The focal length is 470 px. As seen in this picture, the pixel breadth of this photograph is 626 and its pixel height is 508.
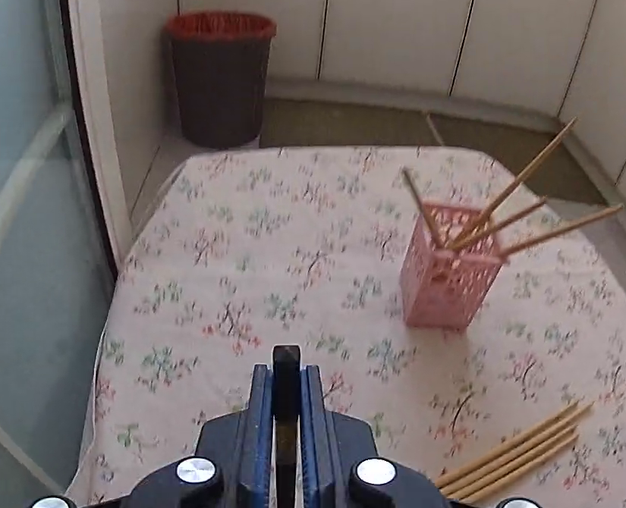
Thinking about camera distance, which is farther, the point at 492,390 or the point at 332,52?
the point at 332,52

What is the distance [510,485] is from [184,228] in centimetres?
43.0

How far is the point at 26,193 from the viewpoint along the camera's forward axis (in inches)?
11.07

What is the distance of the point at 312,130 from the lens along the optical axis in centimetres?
122.9

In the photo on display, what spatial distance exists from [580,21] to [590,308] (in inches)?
43.46

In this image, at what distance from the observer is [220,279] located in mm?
473

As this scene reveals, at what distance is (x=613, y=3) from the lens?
99.4cm

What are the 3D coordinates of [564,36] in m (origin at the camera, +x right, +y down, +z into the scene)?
(0.772, -0.663, 1.168)

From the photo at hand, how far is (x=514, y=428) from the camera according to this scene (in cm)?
37.8

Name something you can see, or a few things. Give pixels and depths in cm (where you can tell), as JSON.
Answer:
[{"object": "red liner", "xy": [221, 26], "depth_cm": 108.6}, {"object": "pink lattice holder", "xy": [449, 270], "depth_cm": 39.7}, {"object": "black chopstick", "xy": [287, 490]}, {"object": "flowered table", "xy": [258, 241], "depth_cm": 52.0}]

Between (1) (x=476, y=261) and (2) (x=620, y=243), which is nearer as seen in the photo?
(1) (x=476, y=261)

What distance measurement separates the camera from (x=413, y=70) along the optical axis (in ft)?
4.193

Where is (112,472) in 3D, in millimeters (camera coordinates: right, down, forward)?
(-153, 169, 309)

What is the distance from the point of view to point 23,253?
0.279 m

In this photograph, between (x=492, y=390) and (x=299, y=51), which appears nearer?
(x=492, y=390)

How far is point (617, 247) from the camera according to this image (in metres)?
1.034

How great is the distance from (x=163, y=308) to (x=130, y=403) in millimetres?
108

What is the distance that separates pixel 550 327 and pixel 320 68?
1.032 metres
